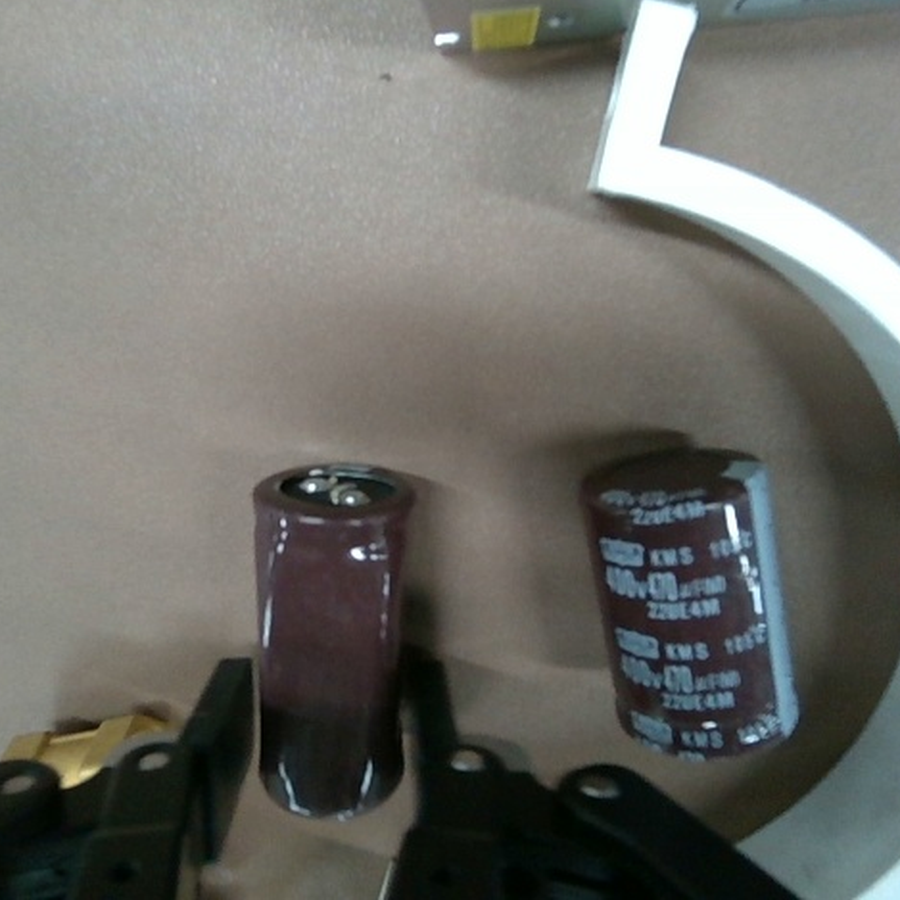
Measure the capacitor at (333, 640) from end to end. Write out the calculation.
Real size ≈ 6.5 cm
Edges: (333, 465), (333, 816)
Size in pixels = 816 - 465 = 351 px
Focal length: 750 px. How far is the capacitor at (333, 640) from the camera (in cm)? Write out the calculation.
Distance = focal length · real size / size in pixels = 750 · 6.5 / 351 = 13.9 cm
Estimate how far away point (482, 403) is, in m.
0.142
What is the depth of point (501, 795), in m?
0.111
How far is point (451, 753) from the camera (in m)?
0.121
